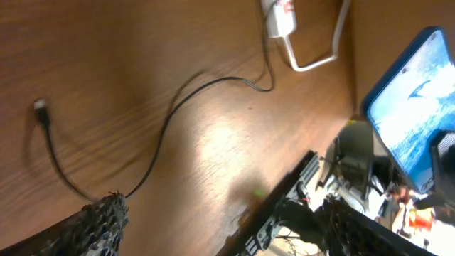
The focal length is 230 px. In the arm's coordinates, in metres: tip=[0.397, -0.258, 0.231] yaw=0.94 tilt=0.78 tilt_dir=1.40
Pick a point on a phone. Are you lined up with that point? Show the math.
Phone: pixel (408, 107)
Spot straight below the gripper: (92, 133)
Offset right in the image ≈ 0.156 m
Offset up in the image ≈ 0.039 m
Image right, in the arm's axes = (cos(yaw), sin(yaw)) = (cos(0.94), sin(0.94)) = (0.590, 0.808)
Image up, in the arm's axes = (-sin(yaw), cos(yaw)) = (-0.808, 0.590)
Move = offset right * image right + offset up * image up = 0.156 * (0.590, 0.808) + 0.039 * (-0.808, 0.590) = (0.061, 0.149) m
Goal = tip + move = (0.397, -0.258) + (0.061, 0.149) = (0.458, -0.109) m
Length of the move = sqrt(0.061^2 + 0.149^2) = 0.161 m
Lined up (within 0.02 m)? 0.161 >= 0.02, so no
